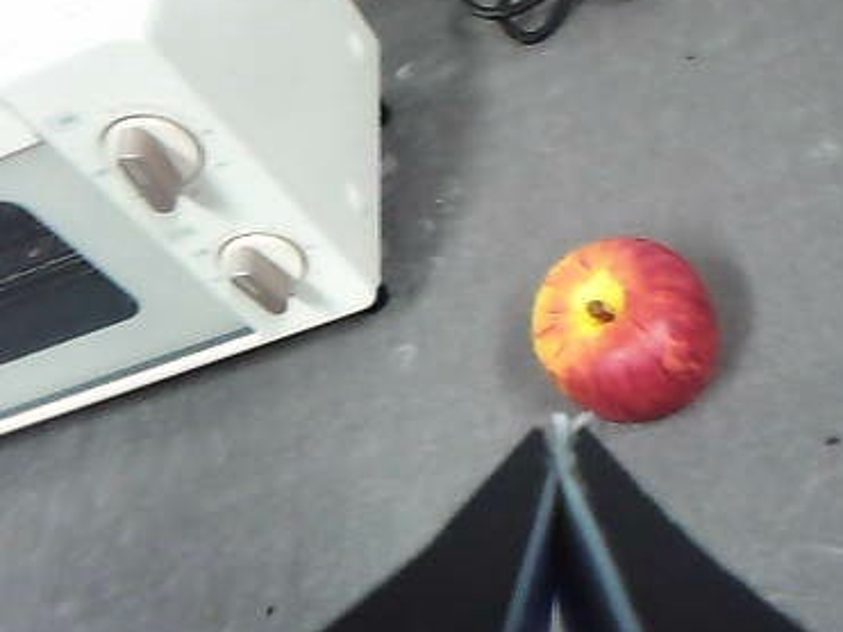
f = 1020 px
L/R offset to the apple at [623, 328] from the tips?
Right 0.024 meters.
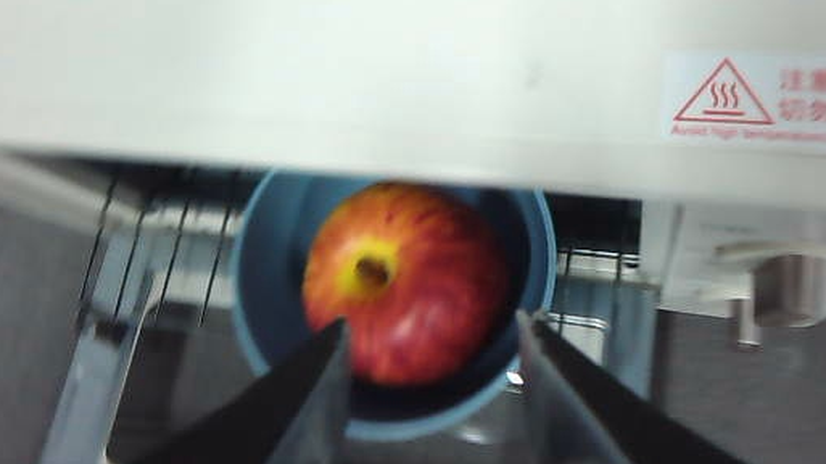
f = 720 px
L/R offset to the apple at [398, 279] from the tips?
Left 0.014 meters.
